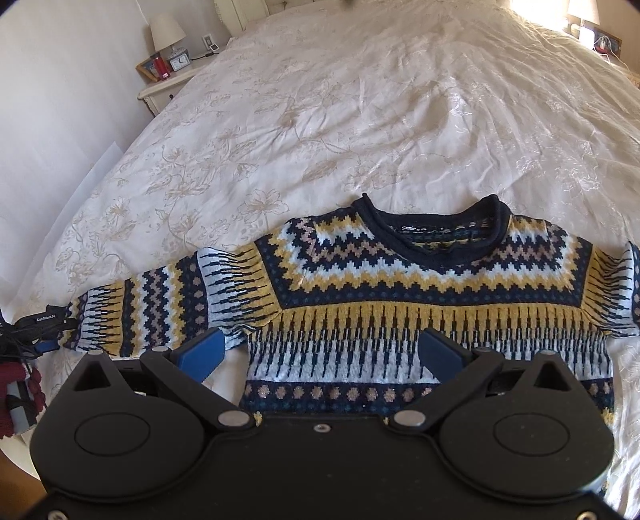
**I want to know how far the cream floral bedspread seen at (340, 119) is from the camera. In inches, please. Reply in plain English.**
The cream floral bedspread seen at (340, 119) has a depth from the camera of 19.4in.

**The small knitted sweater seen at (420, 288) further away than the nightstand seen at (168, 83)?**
no

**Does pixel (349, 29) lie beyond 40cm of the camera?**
yes

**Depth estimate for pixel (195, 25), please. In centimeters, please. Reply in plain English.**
Along the camera's viewing axis, pixel (195, 25) is 121.5cm out.

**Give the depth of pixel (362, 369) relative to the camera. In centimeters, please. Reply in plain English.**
The camera is separated from pixel (362, 369) by 26.2cm.

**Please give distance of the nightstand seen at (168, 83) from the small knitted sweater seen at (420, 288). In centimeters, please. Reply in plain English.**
The small knitted sweater seen at (420, 288) lies at a distance from the nightstand seen at (168, 83) of about 165.9cm.

